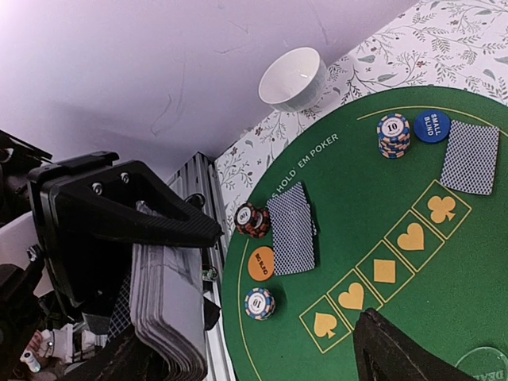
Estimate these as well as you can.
The blue disc @ (431, 126): nearer than 7.1in to the end effector's fingertips?
no
